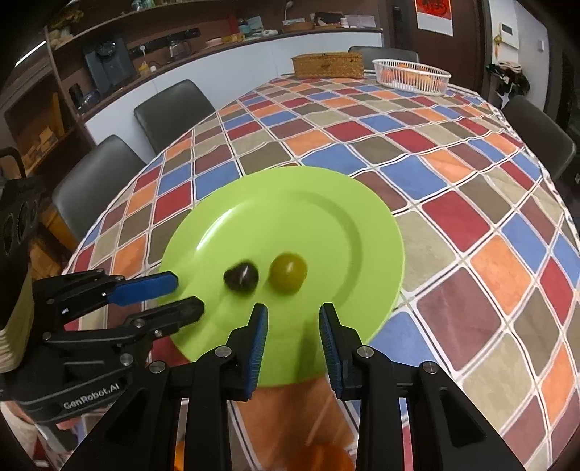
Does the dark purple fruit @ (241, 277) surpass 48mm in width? Nope
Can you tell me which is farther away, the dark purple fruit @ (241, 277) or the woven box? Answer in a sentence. My answer is the woven box.
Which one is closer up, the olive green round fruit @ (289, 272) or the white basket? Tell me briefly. The olive green round fruit, I think.
